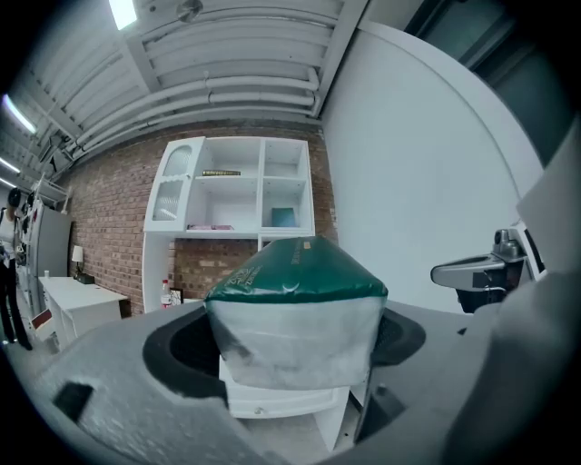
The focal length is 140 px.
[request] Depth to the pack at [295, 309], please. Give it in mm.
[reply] That's 68 millimeters.
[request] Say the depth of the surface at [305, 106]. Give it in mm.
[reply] About 1112 millimeters from the camera.
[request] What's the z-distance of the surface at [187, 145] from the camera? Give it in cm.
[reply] It's 69.0 centimeters away.
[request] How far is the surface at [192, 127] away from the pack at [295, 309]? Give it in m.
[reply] About 1.872 meters apart.
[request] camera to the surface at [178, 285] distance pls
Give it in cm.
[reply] About 82.2 centimeters from the camera.
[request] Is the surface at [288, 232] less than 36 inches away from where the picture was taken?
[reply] yes
